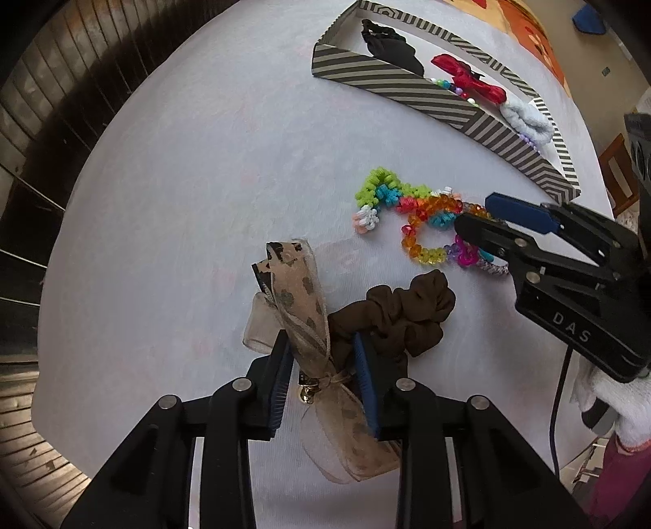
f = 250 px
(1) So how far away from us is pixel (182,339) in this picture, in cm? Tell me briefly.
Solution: Pixel (182,339) lies at roughly 12.0 centimeters from the camera.
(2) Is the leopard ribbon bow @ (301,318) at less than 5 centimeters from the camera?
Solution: Nope
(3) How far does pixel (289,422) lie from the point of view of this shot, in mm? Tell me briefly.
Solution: From the viewpoint of this photo, pixel (289,422) is 120 millimeters away.
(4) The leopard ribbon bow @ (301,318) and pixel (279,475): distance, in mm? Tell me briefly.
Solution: The real-world distance between the leopard ribbon bow @ (301,318) and pixel (279,475) is approximately 103 millimeters.
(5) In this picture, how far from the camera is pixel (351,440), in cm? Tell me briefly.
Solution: From the lens, pixel (351,440) is about 10.1 centimeters away.
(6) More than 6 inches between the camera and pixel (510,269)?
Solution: Nope
